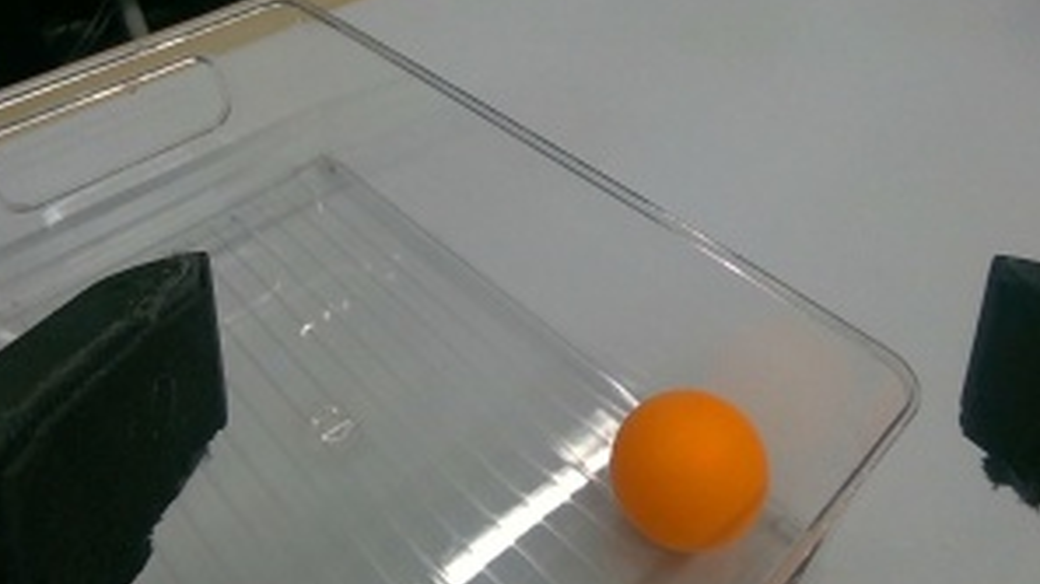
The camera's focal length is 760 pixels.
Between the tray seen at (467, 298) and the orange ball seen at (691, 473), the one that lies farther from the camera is the tray.
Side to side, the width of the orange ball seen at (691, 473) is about 0.040 metres.
